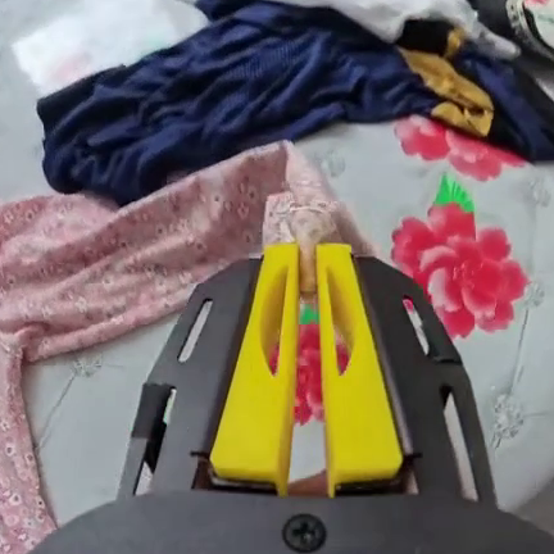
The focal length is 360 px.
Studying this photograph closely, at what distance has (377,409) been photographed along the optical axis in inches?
2.71

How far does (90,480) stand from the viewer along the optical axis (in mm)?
254

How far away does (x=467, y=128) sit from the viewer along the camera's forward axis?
352 mm

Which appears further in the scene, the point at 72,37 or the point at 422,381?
the point at 72,37

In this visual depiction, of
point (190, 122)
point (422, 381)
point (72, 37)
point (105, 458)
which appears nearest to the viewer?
point (422, 381)

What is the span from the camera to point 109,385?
28.4 centimetres

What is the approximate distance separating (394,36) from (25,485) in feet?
2.04

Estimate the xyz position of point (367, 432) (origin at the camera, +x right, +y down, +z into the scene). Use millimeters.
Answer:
(17, 31, 65)

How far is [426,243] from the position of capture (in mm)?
315

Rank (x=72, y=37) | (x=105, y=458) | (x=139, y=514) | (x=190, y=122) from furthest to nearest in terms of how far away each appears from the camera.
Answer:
(x=72, y=37)
(x=190, y=122)
(x=105, y=458)
(x=139, y=514)

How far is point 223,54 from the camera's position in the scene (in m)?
0.39

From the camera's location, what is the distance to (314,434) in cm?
26.1

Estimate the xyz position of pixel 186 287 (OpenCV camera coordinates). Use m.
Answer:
(-0.079, 0.010, 0.308)

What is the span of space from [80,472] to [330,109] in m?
0.43

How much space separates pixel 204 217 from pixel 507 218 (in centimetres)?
30.0

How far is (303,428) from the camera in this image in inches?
10.40

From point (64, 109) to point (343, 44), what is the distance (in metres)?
0.36

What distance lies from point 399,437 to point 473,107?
0.43 metres

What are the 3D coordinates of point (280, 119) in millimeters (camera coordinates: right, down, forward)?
(3, -167, 360)

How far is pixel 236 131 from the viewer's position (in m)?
0.35

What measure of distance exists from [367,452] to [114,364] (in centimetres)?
27.9

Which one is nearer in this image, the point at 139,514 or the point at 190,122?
the point at 139,514
